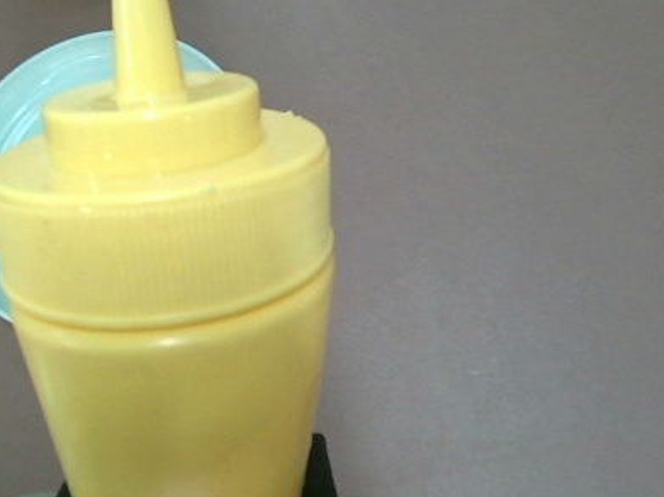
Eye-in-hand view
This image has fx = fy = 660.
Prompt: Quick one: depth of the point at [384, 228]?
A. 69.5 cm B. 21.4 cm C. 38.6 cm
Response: C.

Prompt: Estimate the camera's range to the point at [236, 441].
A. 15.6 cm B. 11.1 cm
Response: B.

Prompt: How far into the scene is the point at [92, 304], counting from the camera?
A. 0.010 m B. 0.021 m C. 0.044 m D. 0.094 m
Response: D.

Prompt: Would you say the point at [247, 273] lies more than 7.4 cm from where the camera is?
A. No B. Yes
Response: B.

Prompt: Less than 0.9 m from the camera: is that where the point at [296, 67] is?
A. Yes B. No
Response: A.

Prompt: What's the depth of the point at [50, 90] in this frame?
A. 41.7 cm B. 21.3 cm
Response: A.

